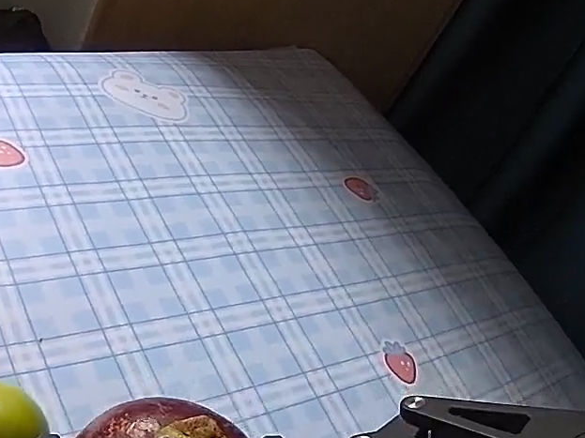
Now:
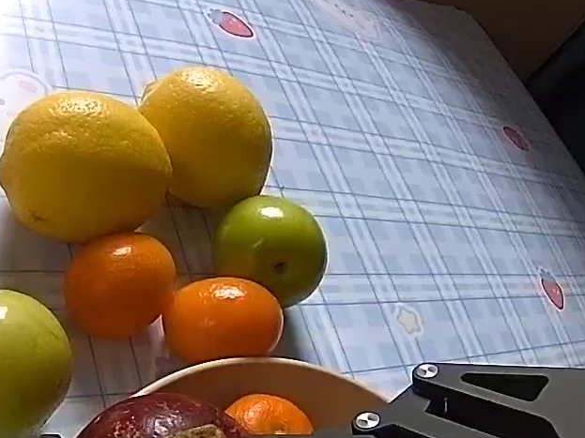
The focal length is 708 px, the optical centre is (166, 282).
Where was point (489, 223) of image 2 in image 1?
[315, 307]
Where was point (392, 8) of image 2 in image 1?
[212, 72]
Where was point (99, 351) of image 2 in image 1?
out of view
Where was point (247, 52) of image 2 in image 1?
[14, 183]
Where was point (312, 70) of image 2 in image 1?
[93, 183]
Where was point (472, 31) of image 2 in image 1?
[314, 70]
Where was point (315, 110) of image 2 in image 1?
[90, 232]
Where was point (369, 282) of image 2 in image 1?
hidden
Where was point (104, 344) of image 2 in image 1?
out of view
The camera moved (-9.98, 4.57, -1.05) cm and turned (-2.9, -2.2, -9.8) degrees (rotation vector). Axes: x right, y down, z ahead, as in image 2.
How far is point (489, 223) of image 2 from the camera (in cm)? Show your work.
Same point in image 1: (315, 307)
Lens distortion: too large to triangulate
Estimated depth ≈ 39.5 cm
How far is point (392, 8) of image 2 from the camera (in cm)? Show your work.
Same point in image 1: (212, 72)
Lens distortion: too large to triangulate
Estimated depth ≈ 51.8 cm
